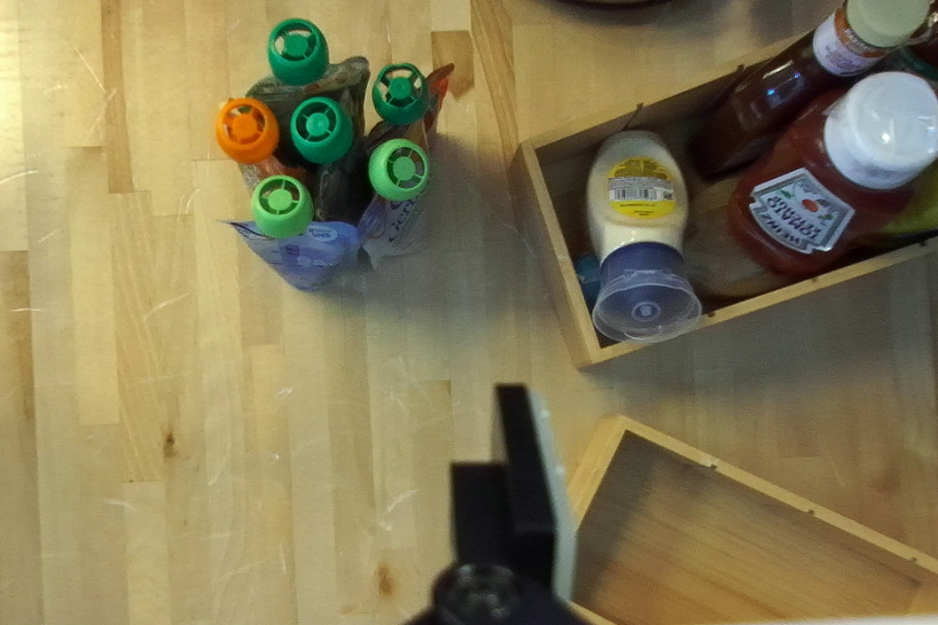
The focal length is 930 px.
Operator: If the wrist camera were rolled a half turn about its viewing axis before the shot, which side of the ketchup bottle @ 819,194 would the light green cap @ 281,200 appear on, right or left?
Robot: Right
Operator: Which is horizontally closer to the image's right edge, the ketchup bottle @ 819,194 or the light green cap @ 281,200?
Robot: The ketchup bottle
